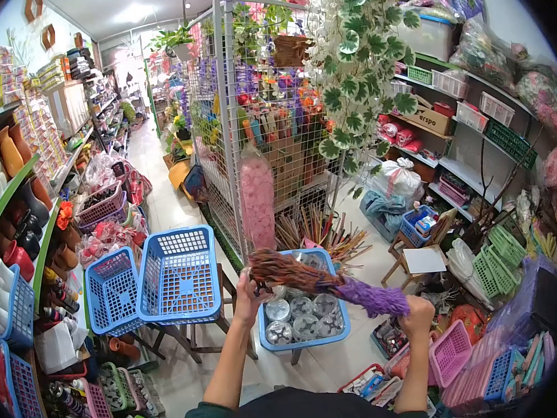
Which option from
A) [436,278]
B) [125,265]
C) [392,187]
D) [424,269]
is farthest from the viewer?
[392,187]

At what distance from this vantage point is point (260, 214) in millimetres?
987

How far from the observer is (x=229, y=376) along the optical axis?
1.086 feet

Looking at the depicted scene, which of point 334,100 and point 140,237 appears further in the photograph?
point 140,237

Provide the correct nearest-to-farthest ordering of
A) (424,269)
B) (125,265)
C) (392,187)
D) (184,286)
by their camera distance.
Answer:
1. (184,286)
2. (125,265)
3. (424,269)
4. (392,187)

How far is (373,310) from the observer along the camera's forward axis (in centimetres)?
35.6

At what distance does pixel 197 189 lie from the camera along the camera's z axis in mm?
1703

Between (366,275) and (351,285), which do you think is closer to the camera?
(351,285)

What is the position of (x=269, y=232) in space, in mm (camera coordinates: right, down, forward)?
(-47, 118, 1069)

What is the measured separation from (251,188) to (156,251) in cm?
52.3

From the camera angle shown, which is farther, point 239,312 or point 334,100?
point 334,100

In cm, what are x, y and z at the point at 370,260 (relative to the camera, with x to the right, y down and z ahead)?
(92.9, 51.6, 195.6)

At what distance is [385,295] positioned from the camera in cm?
35.7

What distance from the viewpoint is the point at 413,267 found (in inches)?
48.29

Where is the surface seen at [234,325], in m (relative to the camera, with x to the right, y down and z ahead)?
(-0.084, 0.231, 0.371)

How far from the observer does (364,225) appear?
2134 mm

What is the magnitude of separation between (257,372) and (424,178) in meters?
2.381

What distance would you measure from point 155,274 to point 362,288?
792 mm

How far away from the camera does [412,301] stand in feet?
1.172

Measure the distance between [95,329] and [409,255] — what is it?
1.874 metres

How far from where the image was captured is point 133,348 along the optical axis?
927mm

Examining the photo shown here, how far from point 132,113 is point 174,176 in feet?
14.311

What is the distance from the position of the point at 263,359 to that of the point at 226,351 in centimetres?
110.4
